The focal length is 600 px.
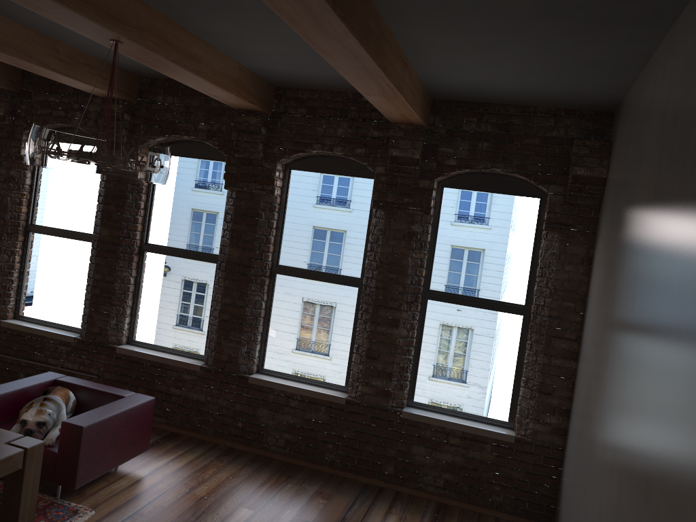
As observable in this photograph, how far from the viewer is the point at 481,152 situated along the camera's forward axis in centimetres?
504

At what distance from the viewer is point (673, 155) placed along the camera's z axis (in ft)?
8.21

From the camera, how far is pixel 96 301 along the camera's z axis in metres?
6.12

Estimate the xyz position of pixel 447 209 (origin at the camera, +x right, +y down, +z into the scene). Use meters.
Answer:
(0.88, -0.21, 5.35)

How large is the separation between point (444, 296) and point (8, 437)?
344cm

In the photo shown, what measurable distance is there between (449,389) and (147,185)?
3578 millimetres

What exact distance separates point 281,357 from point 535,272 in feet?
8.08

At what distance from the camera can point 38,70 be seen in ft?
16.2

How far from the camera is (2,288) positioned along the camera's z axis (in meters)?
6.49

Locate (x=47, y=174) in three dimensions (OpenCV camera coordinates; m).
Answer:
(-3.28, -0.64, 6.57)

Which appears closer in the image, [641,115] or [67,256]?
[641,115]

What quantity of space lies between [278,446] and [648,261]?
12.9 feet

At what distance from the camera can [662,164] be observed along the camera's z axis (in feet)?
8.83

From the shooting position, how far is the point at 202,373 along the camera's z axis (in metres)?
5.77

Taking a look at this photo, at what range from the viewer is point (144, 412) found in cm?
483

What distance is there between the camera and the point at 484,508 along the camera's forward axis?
5.01 metres

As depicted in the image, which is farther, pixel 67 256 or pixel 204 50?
pixel 67 256

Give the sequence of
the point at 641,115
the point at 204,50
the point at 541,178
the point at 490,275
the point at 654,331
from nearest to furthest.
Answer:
the point at 654,331, the point at 641,115, the point at 204,50, the point at 541,178, the point at 490,275

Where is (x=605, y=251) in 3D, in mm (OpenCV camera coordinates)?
(1759, 123, 4106)

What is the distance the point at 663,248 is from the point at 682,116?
54 cm

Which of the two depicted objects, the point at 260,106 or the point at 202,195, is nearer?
the point at 260,106

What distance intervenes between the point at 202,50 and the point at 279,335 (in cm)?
272

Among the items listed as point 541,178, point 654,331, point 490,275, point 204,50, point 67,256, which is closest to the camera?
point 654,331
